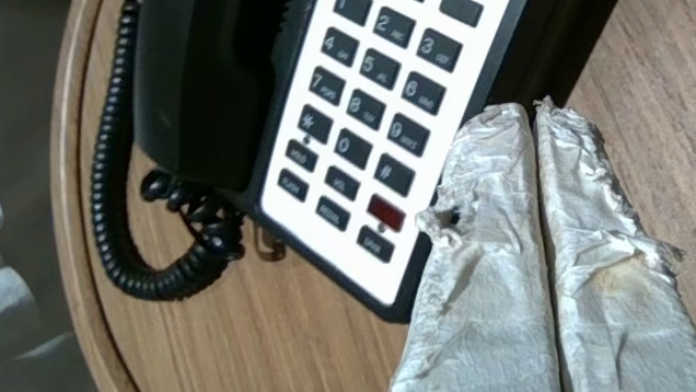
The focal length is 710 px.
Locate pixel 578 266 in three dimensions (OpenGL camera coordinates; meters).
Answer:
(0.029, -0.009, -0.085)

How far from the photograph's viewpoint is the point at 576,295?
0.269 ft

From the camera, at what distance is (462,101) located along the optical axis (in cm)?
21.8

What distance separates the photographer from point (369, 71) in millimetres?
241

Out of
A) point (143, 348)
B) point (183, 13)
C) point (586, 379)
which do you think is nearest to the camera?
point (586, 379)

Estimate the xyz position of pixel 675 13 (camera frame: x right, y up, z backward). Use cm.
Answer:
(10.4, 5.8, -20.8)

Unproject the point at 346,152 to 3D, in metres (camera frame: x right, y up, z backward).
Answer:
(0.000, 0.015, -0.253)

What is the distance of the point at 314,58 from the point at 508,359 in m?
0.196

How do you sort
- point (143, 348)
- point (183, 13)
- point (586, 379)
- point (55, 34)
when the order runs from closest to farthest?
point (586, 379), point (183, 13), point (143, 348), point (55, 34)

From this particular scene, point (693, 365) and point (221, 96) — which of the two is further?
point (221, 96)

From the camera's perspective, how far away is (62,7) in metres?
0.606

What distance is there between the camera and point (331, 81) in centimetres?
25.3

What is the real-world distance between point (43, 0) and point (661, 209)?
1.745 feet

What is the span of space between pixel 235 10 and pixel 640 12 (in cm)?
13.8

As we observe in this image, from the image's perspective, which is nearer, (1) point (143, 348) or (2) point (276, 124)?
(2) point (276, 124)

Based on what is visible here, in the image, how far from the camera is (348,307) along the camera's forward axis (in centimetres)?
30.2

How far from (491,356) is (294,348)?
252mm

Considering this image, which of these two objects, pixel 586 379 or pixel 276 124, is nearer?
pixel 586 379

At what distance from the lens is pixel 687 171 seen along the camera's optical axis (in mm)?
209

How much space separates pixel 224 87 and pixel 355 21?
5.5cm

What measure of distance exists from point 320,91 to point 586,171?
170 millimetres

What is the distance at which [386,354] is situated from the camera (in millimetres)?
287

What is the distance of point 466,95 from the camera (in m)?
0.217
